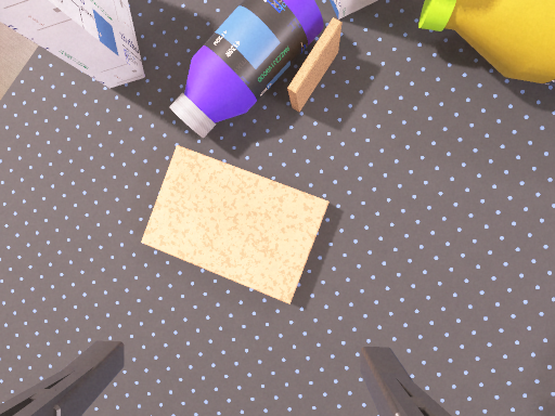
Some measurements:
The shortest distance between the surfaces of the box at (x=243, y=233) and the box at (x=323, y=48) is 5.5 centimetres.
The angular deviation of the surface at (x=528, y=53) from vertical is 21 degrees.
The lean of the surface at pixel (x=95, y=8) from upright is 0 degrees.
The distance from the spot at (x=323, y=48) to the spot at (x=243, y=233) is 13.1 centimetres.
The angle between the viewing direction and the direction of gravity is 7 degrees.
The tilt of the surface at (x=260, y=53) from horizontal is 37 degrees.
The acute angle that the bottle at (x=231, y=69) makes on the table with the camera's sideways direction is 46 degrees.
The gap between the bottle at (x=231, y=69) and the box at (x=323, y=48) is 0.7 centimetres.
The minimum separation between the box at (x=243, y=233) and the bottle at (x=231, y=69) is 1.2 centimetres.
